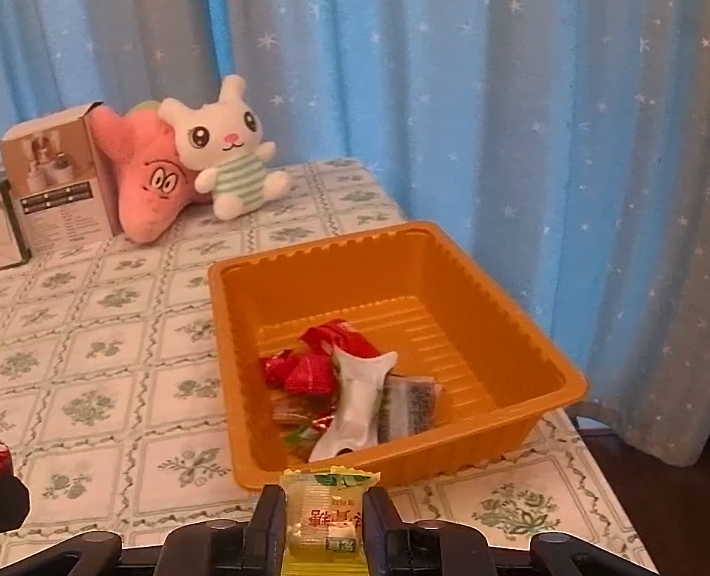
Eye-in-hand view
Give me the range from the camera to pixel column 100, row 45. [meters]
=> 0.879
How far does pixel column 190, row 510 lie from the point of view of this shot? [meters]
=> 0.338
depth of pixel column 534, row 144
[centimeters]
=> 91.5
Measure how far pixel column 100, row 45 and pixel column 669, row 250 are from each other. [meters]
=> 1.166
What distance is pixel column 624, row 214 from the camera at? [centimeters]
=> 103.0
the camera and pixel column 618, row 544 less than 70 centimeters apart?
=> Yes.
